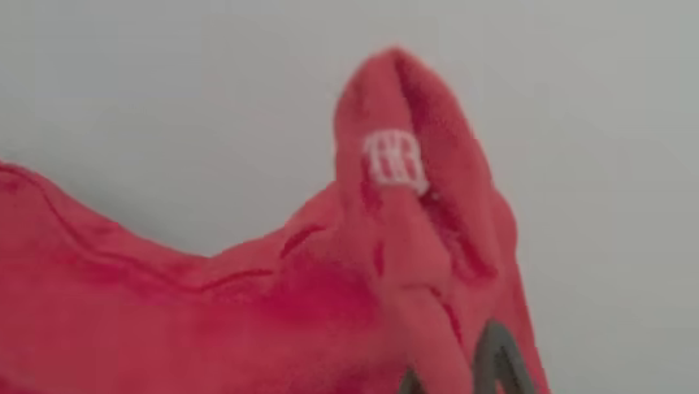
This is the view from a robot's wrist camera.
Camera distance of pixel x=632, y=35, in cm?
25.1 cm
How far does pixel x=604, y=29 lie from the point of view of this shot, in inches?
10.0 in
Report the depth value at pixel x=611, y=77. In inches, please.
10.3 in
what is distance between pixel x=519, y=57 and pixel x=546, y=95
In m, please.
0.021 m
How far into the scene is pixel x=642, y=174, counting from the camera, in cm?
27.7 cm
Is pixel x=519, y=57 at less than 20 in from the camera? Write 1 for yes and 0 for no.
1
